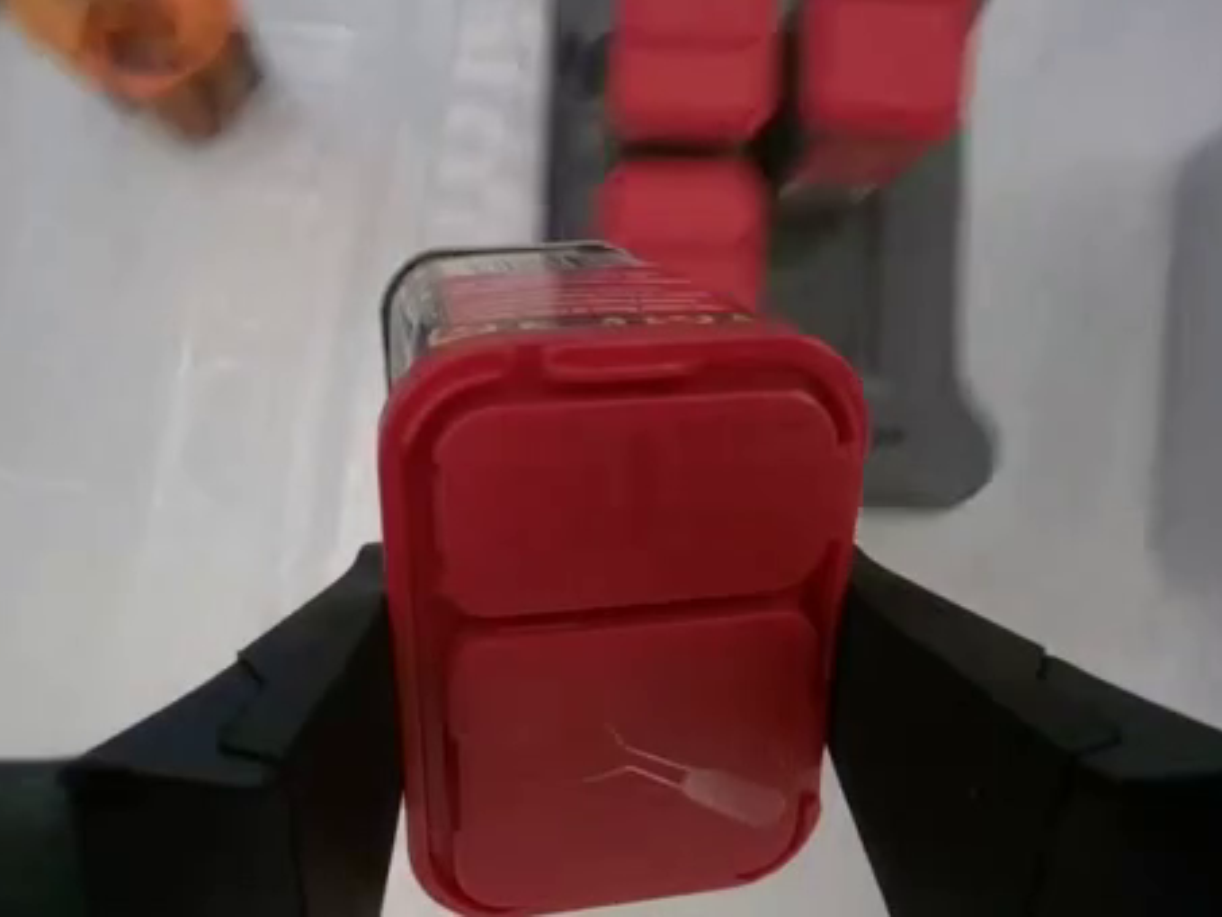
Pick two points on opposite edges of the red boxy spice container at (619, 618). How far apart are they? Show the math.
Real span ≈ 4.6 cm
Opposite edges: (387, 579), (845, 579)
Span in pixels = 845 - 387 = 458 px
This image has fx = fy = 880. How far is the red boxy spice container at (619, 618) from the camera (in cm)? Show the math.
Distance = focal length · real span / span in pixels = 880 · 4.6 / 458 = 8.8 cm
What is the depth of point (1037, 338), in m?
0.338
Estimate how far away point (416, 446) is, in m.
0.080
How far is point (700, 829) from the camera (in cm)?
9.7
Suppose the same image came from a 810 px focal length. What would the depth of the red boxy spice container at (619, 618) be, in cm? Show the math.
Distance = focal length · real span / span in pixels = 810 · 4.6 / 458 = 8.1 cm
